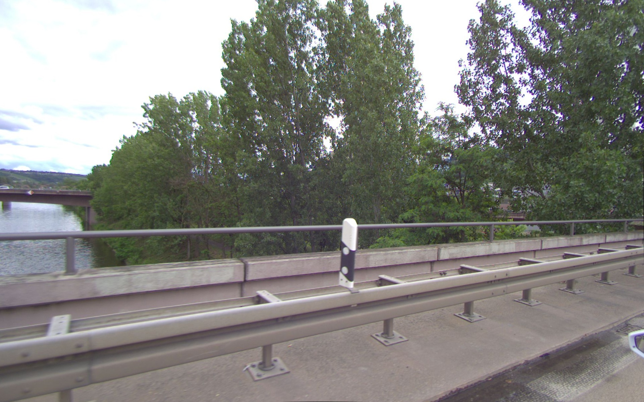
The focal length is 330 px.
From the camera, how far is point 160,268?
47080 mm

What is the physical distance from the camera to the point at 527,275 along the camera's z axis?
423 cm

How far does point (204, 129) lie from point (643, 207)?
41460 millimetres

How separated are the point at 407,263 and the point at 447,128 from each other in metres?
11.2

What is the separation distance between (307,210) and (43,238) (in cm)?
2432

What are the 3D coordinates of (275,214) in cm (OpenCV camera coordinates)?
(-404, 85, 2733)

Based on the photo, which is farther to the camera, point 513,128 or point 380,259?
point 513,128

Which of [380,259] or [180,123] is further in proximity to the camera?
[180,123]

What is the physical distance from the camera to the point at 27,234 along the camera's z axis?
2.65 metres

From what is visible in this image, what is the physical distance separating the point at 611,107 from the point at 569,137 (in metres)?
1.38

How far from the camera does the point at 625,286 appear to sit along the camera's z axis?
5.80 m

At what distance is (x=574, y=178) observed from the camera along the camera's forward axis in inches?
388

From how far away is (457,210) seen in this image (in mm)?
13277

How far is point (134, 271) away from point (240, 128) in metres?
37.0

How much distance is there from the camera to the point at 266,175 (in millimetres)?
22621

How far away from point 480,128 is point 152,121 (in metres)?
39.5

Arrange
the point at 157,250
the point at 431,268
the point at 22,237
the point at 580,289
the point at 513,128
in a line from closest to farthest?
the point at 22,237
the point at 431,268
the point at 580,289
the point at 513,128
the point at 157,250

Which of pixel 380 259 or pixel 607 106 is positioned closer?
pixel 380 259

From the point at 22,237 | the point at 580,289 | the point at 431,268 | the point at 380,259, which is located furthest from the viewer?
the point at 580,289

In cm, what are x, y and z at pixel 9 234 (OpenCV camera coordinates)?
(-244, 23, 257)

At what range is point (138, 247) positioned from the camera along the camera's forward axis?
57.6m

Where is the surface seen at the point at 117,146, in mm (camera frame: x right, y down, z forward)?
(-43222, -11354, 68942)

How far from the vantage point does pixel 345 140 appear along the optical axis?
57.8ft
